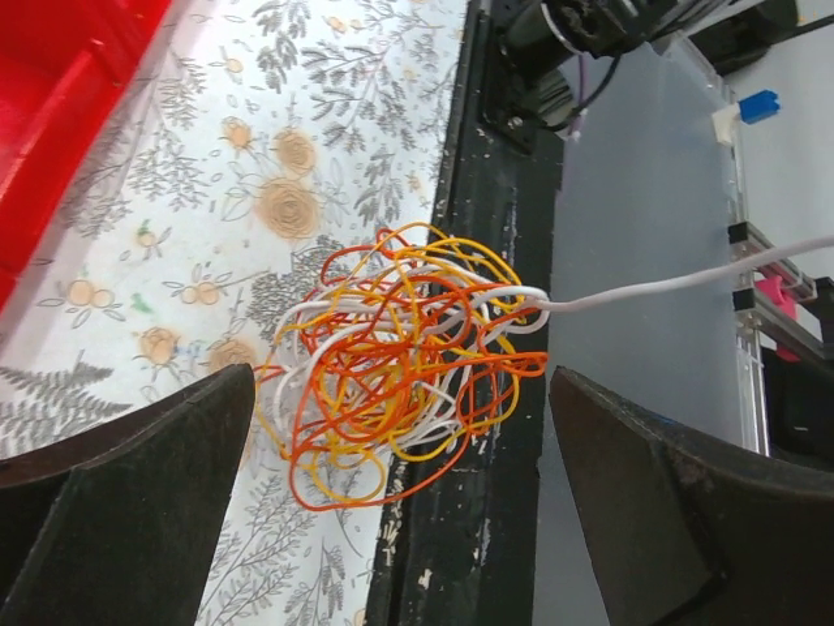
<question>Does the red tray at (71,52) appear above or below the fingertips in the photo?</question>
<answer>above</answer>
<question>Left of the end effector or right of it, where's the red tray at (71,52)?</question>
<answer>left</answer>
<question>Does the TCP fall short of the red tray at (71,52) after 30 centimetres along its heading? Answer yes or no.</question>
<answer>no</answer>
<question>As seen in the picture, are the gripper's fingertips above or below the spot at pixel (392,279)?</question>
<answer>below</answer>
